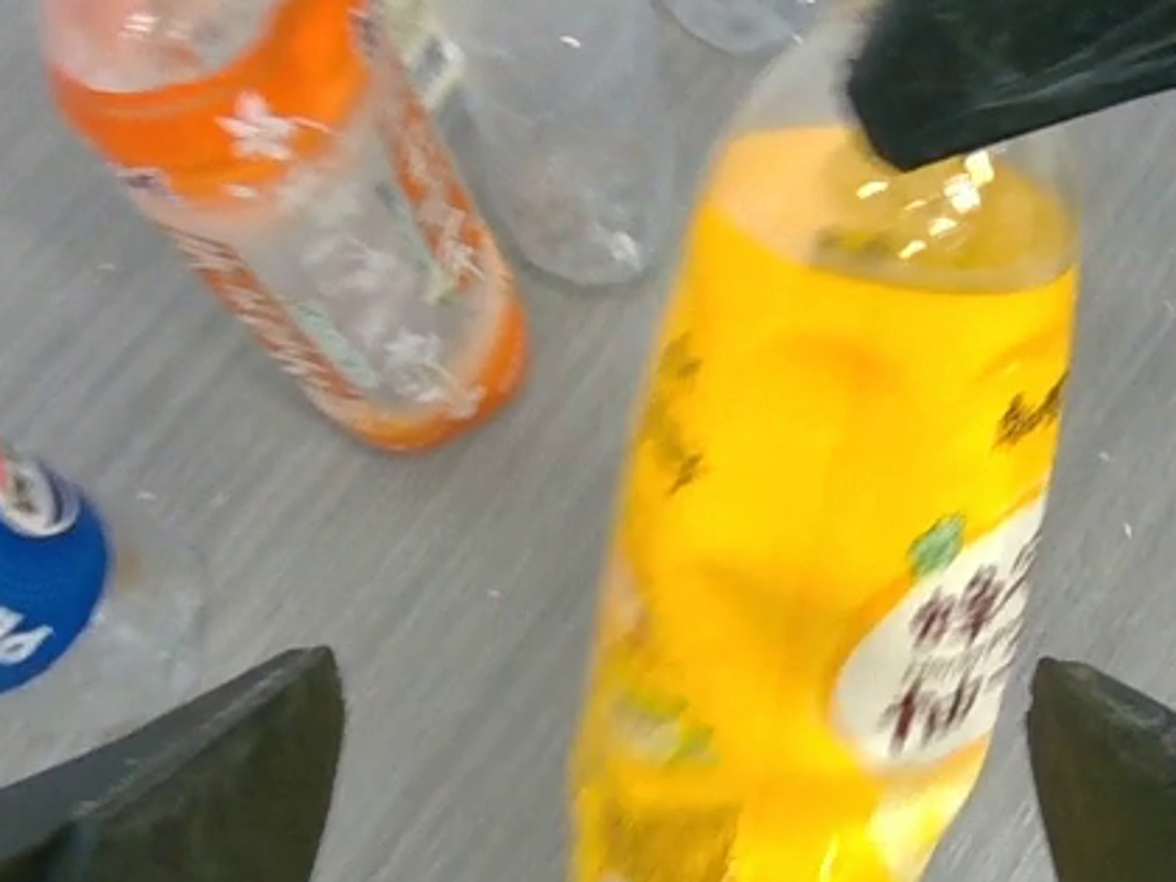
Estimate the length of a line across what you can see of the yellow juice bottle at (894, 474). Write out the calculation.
Actual size ≈ 5.8 cm
Endpoints: (638, 428), (1049, 502)
Size in the image = √((1049 − 638)² + (502 − 428)²) = 418 px
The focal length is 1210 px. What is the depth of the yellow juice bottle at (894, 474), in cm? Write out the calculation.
Distance = focal length × actual size / size in the image = 1210 × 5.8 / 418 = 16.8 cm
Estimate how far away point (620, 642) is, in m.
0.193
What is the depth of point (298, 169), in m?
0.241
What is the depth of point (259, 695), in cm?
12.7
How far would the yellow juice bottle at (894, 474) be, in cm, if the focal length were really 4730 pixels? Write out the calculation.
Distance = focal length × actual size / size in the image = 4730 × 5.8 / 418 = 65.6 cm
